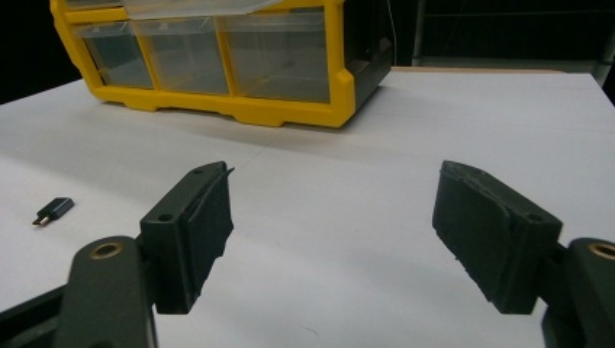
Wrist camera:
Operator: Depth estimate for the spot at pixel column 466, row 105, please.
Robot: 12.6 inches
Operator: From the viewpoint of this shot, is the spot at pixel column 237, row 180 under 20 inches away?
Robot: Yes
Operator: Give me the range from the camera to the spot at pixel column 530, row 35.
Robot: 51.3 inches
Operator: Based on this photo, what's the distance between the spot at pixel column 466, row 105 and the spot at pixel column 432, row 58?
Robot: 53.6 inches
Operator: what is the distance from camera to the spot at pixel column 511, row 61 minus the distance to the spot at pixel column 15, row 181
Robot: 43.1 inches
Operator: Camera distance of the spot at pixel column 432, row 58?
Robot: 59.6 inches
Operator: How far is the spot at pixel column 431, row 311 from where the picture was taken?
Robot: 5.6 inches
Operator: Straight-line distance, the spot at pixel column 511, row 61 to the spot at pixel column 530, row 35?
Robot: 4.5 inches
